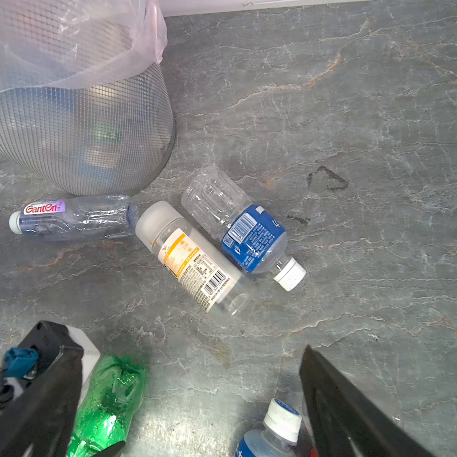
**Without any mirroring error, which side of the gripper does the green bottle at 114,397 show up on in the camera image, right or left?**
left

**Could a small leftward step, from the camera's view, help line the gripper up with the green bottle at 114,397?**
yes

